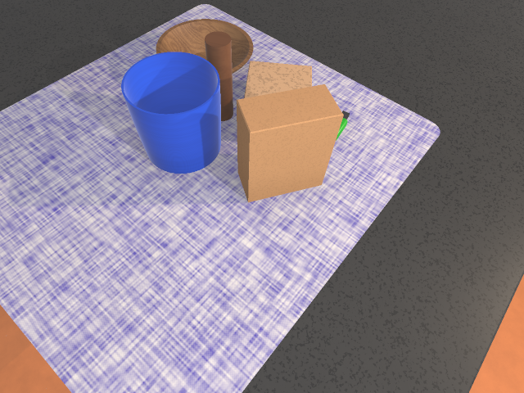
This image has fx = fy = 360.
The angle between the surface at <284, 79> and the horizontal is 0°.
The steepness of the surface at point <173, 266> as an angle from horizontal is 0°.
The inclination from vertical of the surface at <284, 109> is 90°.
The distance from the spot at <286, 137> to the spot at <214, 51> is 11 centimetres.
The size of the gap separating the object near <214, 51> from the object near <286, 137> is 7 centimetres.
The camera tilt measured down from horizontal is 56°.
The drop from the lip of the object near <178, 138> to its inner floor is 8 centimetres.
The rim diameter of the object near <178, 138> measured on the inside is 8 centimetres.
